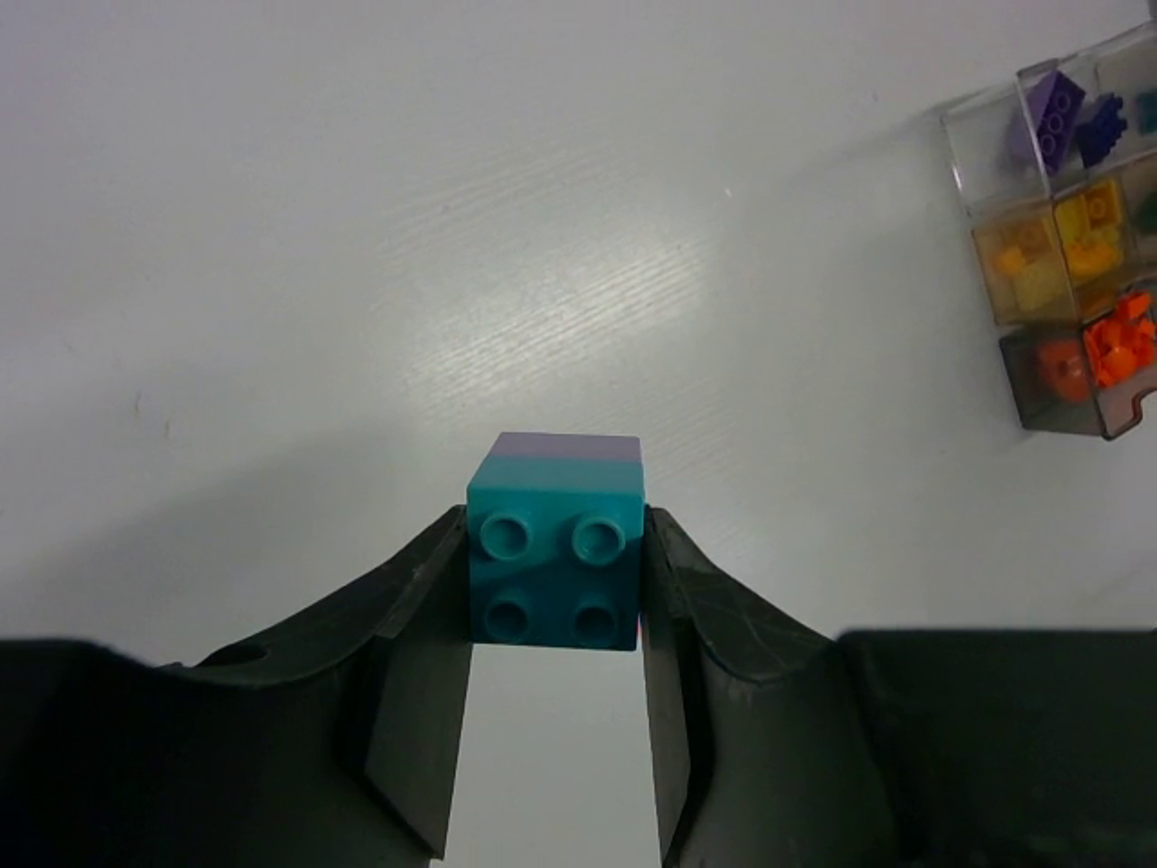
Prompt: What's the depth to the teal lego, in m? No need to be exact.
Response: About 0.12 metres

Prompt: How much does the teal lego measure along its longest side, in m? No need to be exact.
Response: About 0.04 metres

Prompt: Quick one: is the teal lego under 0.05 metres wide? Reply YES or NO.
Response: YES

